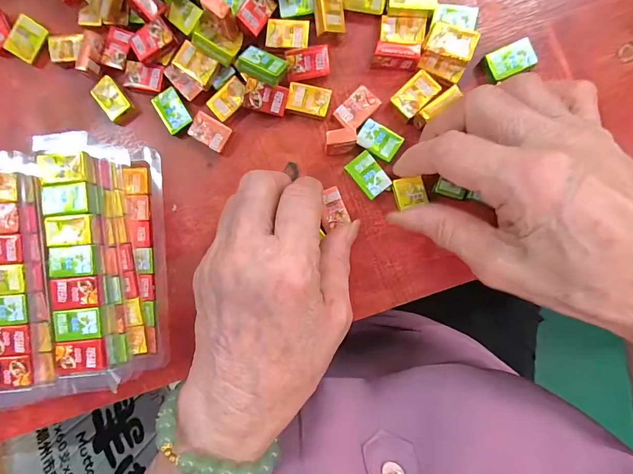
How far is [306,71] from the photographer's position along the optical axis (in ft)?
0.698

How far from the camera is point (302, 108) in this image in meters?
0.214

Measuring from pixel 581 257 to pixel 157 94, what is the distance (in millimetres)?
233

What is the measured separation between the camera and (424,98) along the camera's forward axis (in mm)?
215

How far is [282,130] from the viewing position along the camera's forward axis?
0.221m

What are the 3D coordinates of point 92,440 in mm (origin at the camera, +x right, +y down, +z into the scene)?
(-262, 238, 386)

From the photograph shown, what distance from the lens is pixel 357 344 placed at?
30.4cm

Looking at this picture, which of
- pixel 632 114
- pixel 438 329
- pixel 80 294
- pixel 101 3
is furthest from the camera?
pixel 438 329

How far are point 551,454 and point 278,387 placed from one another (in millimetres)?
148

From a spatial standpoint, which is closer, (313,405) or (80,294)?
(80,294)

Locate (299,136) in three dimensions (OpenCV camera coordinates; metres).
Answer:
(-0.012, -0.063, 0.222)

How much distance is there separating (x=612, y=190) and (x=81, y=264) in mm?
241

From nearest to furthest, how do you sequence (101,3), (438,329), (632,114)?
(101,3)
(632,114)
(438,329)

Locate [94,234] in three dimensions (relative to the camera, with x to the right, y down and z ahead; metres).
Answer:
(-0.122, -0.001, 0.181)

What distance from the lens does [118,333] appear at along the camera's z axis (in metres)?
0.193

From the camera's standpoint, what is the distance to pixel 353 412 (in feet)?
0.771

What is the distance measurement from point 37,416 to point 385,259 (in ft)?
0.852

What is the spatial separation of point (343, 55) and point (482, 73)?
0.082 m

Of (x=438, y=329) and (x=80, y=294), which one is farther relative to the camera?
(x=438, y=329)

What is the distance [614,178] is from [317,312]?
129 millimetres

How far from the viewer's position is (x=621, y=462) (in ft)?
0.637

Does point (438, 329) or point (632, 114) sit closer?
point (632, 114)

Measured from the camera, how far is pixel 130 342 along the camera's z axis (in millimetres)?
202
